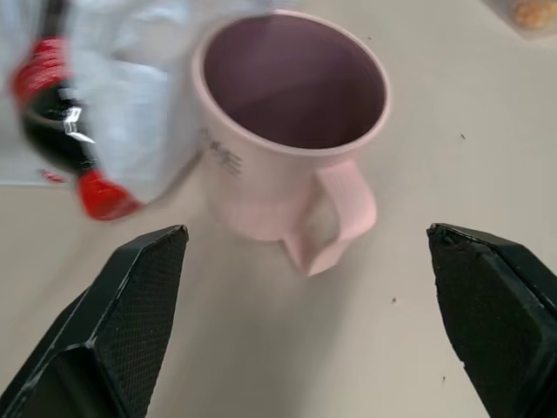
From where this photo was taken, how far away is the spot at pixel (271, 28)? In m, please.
Approximately 0.155 metres
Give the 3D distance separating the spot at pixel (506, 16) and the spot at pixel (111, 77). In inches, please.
Approximately 16.4 inches
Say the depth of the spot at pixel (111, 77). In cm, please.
Approximately 15.0 centimetres
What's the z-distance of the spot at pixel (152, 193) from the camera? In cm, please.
Approximately 18.7 centimetres
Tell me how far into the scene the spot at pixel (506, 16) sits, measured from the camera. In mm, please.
Approximately 364 millimetres
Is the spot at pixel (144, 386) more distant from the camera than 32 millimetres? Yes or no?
Yes
